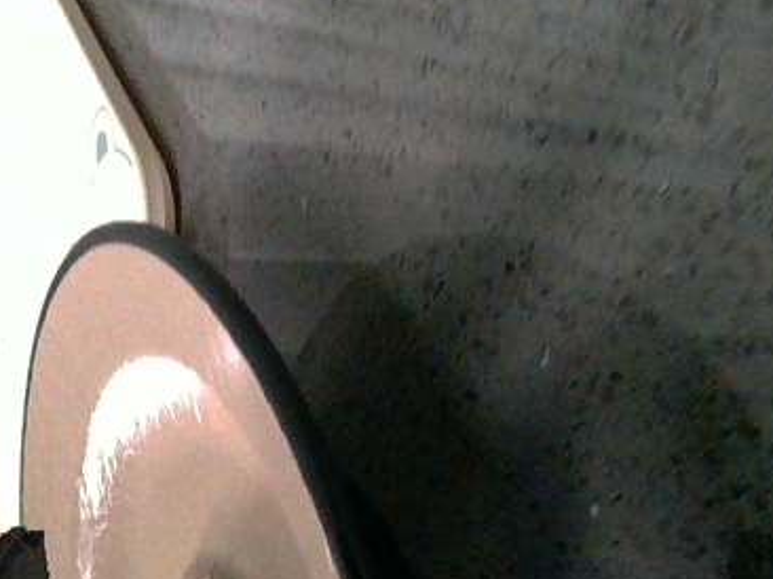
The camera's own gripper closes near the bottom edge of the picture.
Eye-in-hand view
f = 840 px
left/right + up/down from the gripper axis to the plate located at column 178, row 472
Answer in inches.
1.6 inches to the left; 2.7 inches down

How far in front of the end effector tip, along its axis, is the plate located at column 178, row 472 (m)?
0.104 metres

